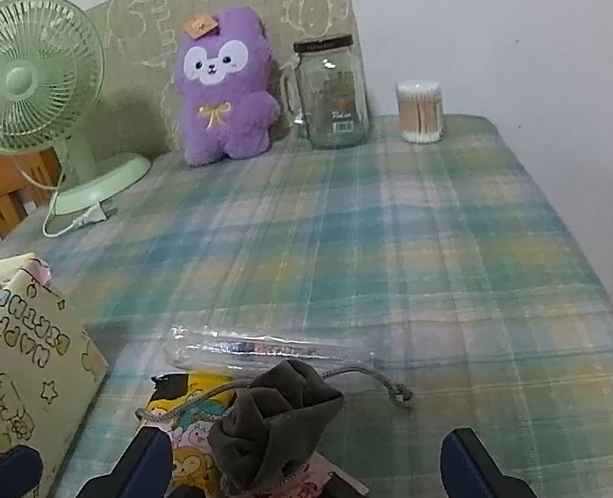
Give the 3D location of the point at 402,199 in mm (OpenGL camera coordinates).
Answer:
(87, 47, -396)

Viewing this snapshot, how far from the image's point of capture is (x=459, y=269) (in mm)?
294

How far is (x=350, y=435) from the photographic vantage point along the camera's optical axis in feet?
0.649

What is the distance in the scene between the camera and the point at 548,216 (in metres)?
0.337

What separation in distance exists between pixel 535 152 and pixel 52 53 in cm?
69.1

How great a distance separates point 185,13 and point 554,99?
559mm

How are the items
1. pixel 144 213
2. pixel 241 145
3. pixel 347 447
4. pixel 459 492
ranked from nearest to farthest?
pixel 459 492 → pixel 347 447 → pixel 144 213 → pixel 241 145

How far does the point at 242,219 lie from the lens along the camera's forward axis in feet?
1.381

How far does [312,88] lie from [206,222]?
216 millimetres

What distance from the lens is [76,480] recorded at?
0.195 metres

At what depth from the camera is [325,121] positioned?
52.8 cm

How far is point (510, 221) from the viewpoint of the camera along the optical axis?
338 mm

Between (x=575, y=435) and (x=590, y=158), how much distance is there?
1.961ft

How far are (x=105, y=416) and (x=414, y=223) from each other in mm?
273

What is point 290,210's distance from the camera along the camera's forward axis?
0.416 metres

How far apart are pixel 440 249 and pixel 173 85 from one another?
512 mm

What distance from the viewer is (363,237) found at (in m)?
0.349

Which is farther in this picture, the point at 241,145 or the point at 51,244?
the point at 241,145

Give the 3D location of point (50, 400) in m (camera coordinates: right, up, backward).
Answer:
(-0.144, -0.079, -0.204)

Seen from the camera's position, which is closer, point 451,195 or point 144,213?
point 451,195

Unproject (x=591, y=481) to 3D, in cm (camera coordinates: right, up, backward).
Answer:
(13.0, -9.8, -14.6)

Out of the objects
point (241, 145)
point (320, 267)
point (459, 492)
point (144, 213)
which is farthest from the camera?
point (241, 145)

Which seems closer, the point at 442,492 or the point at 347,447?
the point at 442,492
